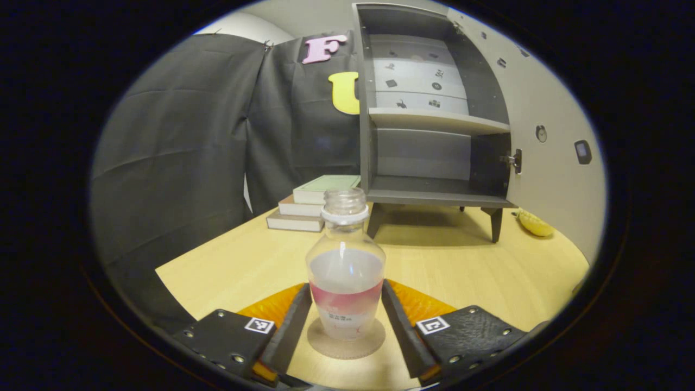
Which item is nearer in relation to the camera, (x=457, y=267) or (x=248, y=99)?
(x=457, y=267)

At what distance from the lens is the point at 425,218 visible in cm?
53.1

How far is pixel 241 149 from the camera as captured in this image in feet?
2.821

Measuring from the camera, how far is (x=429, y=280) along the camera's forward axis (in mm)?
266

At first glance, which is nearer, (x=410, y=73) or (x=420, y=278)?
(x=420, y=278)

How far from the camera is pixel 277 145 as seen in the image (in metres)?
0.896

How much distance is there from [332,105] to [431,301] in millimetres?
954

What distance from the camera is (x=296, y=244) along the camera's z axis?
42.0 cm

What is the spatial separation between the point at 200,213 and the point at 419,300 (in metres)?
0.928

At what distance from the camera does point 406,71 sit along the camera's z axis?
49.8 centimetres

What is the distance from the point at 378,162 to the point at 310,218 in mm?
313

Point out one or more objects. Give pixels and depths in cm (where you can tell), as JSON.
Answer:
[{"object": "yellow soft toy", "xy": [535, 222]}, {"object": "round cardboard coaster", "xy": [346, 345]}, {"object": "grey cabinet", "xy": [434, 190], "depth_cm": 39.8}, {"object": "table", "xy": [461, 260], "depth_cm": 30.5}]

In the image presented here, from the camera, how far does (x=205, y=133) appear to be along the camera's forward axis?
601mm

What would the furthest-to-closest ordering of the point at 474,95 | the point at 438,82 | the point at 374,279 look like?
1. the point at 438,82
2. the point at 474,95
3. the point at 374,279

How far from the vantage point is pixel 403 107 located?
0.553 metres

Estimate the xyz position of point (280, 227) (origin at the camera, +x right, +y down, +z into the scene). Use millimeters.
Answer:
(-201, 103, 491)

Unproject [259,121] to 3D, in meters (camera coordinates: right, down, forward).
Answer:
(-0.524, -0.515, 0.861)

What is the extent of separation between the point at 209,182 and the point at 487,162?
115.9cm
